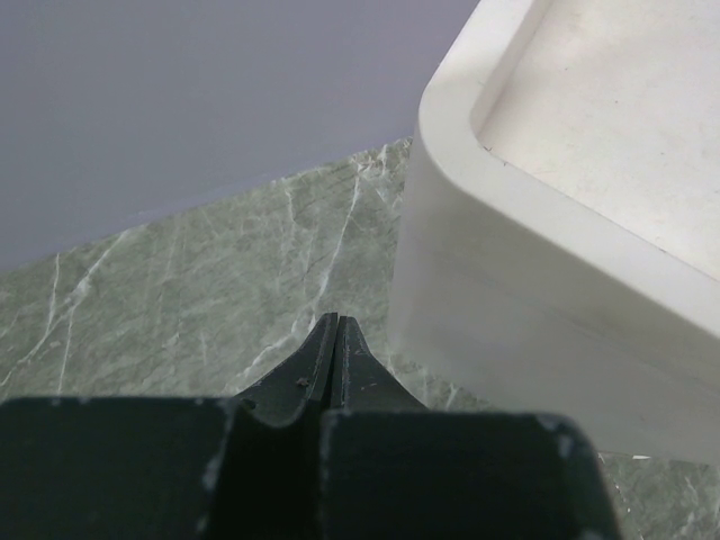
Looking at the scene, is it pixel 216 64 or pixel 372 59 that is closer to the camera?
pixel 216 64

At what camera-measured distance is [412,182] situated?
135 mm

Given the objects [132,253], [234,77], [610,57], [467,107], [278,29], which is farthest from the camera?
[132,253]

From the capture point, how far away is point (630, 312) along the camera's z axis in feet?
0.399

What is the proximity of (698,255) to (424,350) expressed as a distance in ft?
0.650

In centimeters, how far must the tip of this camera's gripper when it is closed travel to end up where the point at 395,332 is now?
18.6

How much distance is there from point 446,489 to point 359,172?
418mm

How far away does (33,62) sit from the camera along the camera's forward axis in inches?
10.34

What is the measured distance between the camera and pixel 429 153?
0.115m

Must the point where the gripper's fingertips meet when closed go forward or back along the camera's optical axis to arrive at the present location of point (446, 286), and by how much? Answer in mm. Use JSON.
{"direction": "forward", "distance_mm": 32}

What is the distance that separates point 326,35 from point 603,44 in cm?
20.2

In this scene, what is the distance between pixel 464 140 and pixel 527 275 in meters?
0.046

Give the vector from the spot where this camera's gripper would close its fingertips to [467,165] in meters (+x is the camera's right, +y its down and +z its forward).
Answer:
(0.034, -0.045, -0.035)

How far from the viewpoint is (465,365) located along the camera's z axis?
0.289 metres

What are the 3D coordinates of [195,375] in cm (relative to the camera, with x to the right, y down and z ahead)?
(-13.9, 8.7, 37.4)

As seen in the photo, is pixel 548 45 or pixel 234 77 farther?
pixel 234 77

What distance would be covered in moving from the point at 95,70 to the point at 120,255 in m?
0.183

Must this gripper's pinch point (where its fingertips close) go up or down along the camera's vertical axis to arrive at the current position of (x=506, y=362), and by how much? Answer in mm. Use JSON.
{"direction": "down", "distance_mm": 30}

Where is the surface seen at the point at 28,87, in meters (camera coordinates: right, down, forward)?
(-0.208, -0.117, 0.275)

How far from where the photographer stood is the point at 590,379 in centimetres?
18.8

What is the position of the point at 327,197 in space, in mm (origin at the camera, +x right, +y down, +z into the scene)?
(-29, -72, 425)

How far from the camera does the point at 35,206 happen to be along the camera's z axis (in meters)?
0.363

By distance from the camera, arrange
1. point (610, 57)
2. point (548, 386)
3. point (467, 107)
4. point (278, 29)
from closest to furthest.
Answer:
point (467, 107) → point (610, 57) → point (548, 386) → point (278, 29)

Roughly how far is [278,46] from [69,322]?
30.0 centimetres

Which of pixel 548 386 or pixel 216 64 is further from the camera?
pixel 216 64

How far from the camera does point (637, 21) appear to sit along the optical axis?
0.175 metres

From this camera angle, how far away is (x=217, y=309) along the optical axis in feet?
1.285
